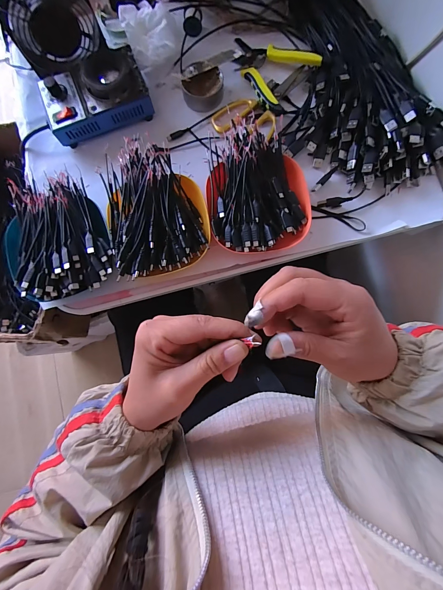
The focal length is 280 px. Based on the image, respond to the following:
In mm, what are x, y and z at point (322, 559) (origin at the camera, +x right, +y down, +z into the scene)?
(61, 161, 169)

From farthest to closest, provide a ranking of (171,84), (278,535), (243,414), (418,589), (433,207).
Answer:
(171,84) → (433,207) → (243,414) → (278,535) → (418,589)

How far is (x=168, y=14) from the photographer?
41.0 cm

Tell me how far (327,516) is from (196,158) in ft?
1.460

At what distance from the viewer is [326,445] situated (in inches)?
8.89

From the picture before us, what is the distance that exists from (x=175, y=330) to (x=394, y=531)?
180 millimetres

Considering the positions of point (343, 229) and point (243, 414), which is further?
point (343, 229)

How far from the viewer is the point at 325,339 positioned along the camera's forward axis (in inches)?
8.17

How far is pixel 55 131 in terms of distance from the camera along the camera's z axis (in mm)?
401

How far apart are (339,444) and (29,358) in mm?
933

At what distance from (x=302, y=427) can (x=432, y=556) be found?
116 mm

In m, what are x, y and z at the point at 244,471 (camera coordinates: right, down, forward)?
(0.019, 0.146, 0.231)

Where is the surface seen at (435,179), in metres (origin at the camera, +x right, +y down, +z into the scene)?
(0.307, -0.166, 0.402)

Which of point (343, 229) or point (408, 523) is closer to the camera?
point (408, 523)

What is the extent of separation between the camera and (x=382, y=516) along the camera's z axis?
0.173m

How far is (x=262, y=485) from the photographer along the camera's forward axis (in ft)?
0.716

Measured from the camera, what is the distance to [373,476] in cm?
19.5

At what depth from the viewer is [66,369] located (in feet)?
2.955

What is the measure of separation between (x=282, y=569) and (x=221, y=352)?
13.6 cm

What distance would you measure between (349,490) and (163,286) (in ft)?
1.006

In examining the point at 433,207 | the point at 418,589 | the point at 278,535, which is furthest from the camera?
the point at 433,207

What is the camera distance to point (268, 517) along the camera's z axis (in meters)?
0.198

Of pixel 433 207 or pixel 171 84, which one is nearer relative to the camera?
pixel 433 207
